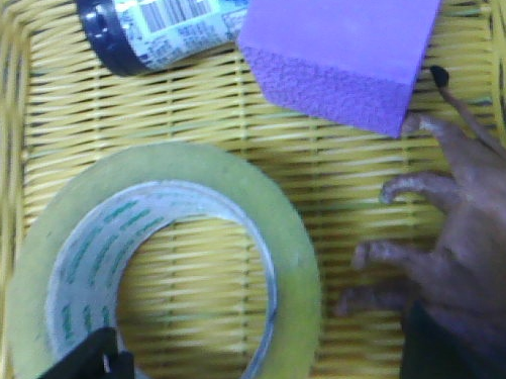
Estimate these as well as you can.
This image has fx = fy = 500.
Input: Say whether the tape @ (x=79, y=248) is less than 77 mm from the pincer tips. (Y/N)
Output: N
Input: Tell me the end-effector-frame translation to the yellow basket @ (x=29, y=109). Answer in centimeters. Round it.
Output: left by 12 cm; up by 4 cm; forward by 16 cm
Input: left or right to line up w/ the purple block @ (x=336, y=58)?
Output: right
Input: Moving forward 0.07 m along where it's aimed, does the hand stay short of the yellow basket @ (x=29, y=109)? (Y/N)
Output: Y
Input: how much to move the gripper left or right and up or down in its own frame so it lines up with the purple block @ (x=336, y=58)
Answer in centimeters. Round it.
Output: right by 2 cm; up by 6 cm
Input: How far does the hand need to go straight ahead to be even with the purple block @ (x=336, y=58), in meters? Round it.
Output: 0.08 m
